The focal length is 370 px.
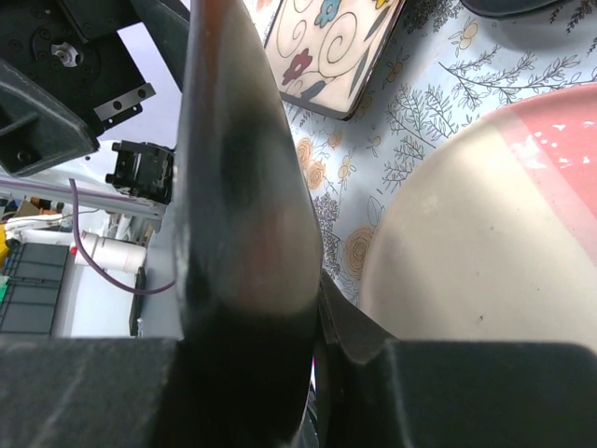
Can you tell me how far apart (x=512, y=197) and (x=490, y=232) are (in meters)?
0.021

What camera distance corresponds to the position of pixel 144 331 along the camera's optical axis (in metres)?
0.837

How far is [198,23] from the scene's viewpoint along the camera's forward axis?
0.238ft

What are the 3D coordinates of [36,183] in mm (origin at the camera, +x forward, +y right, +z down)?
(746, -540, -92)

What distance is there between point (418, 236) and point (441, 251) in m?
0.019

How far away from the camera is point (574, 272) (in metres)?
0.158

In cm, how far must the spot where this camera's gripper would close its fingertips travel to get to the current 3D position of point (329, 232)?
16.9

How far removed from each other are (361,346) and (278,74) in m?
0.361

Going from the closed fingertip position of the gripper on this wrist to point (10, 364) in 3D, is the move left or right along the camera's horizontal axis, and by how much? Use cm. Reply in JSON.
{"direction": "left", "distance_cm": 2.5}

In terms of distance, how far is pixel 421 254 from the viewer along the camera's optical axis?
229 millimetres

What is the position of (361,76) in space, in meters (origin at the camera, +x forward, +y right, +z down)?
(0.258, 0.044, -0.108)

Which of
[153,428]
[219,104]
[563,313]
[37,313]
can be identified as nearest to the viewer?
[153,428]

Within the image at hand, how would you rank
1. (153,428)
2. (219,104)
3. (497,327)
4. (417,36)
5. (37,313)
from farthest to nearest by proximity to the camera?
1. (37,313)
2. (417,36)
3. (497,327)
4. (219,104)
5. (153,428)

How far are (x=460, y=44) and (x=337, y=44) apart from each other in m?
0.107

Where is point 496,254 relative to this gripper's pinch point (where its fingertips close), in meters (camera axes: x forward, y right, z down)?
(0.039, 0.104, -0.006)

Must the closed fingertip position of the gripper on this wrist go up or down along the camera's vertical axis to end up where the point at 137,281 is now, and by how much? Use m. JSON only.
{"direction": "down", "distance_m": 0.118}

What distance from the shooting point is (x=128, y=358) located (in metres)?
0.033

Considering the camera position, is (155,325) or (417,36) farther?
(155,325)

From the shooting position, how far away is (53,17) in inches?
8.66

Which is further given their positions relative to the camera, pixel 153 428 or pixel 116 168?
pixel 116 168

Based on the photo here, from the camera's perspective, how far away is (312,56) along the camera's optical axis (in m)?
0.334

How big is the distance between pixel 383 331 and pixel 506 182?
0.146m

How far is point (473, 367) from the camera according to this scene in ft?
0.107

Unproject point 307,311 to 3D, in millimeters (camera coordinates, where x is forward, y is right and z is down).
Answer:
(80, 2, 18)

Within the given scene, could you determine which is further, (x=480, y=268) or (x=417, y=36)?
(x=417, y=36)

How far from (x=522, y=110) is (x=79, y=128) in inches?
8.27

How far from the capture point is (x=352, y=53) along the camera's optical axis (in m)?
0.285
